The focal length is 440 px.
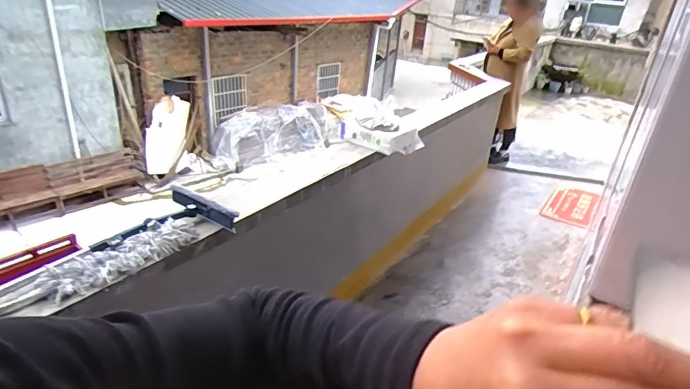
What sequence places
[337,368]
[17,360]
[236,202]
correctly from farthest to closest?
[236,202], [337,368], [17,360]

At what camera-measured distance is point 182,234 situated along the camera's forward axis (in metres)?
1.220

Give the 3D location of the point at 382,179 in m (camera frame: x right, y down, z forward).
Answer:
(0.179, -0.074, 2.133)

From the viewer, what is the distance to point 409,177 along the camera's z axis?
2293 millimetres

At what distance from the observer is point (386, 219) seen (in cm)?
253.3

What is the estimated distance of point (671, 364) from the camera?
0.174 meters

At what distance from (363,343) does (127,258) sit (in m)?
0.995

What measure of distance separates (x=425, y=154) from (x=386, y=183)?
25.9 centimetres

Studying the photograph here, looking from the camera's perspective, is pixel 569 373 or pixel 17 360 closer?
pixel 569 373

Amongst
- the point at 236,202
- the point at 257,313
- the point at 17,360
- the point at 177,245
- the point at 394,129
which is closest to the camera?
the point at 17,360

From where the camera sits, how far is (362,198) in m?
2.178

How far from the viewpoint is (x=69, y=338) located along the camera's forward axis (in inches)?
9.76

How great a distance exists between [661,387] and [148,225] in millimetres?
1211

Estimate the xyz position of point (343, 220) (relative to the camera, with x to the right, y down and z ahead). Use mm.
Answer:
(-7, 130, 2239)

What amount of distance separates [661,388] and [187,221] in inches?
49.54

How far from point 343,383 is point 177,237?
100.9cm

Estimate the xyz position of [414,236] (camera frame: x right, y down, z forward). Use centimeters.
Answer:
(43.5, 26.3, 276.9)

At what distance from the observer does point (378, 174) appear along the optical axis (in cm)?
208.0

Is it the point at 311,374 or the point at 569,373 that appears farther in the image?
the point at 311,374

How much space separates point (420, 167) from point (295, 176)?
826 mm

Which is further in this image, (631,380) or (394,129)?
(394,129)

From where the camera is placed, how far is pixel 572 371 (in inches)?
7.15

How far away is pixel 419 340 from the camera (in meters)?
0.254
